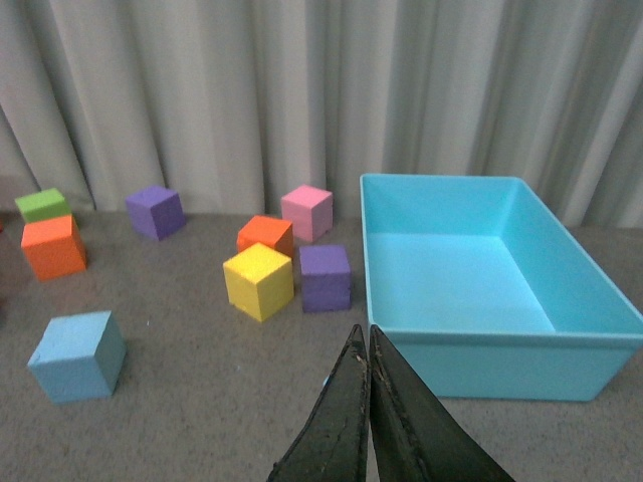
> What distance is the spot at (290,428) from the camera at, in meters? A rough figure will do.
0.36 meters.
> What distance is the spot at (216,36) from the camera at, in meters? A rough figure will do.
0.55 meters.
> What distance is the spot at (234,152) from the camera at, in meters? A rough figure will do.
0.65 meters.
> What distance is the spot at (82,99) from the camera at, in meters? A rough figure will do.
0.59 meters.
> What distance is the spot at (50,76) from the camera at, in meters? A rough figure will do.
0.61 meters.
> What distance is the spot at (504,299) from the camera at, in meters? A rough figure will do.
0.51 meters.
